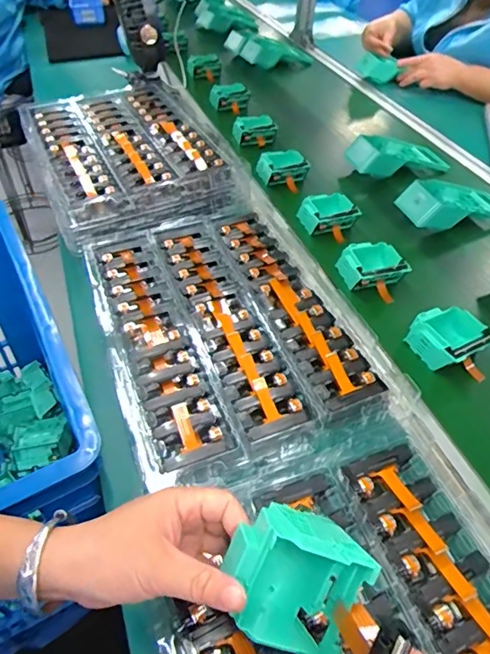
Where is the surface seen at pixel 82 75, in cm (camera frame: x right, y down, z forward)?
(-43.6, -67.4, 123.7)

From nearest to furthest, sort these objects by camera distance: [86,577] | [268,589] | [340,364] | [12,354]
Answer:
[86,577]
[268,589]
[340,364]
[12,354]

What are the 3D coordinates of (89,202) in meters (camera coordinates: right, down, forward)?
(-0.208, -0.166, 0.616)

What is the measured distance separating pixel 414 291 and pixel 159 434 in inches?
16.11

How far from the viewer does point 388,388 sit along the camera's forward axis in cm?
45.8

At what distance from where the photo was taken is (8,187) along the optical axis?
1742mm

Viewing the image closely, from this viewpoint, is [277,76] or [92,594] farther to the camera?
[277,76]

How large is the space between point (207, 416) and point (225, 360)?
0.233ft

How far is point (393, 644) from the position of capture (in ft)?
0.735

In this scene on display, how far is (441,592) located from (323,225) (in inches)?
19.72

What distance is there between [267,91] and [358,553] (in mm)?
1306

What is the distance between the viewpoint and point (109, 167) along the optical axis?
685mm

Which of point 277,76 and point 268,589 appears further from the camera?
point 277,76

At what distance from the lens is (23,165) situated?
1.880 meters

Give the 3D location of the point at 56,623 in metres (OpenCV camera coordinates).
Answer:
(-0.255, 0.399, 0.621)

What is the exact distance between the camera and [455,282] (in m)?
0.664

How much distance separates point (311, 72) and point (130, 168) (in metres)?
0.868

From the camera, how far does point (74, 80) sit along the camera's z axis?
1.234 meters

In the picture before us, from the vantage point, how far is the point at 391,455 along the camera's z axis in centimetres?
41.5

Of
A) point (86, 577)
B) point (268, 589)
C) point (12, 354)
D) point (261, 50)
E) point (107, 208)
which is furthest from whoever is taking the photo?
point (261, 50)

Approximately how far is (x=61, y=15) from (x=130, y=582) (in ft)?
5.668

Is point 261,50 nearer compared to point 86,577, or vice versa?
point 86,577

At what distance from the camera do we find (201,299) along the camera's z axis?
55.3 centimetres
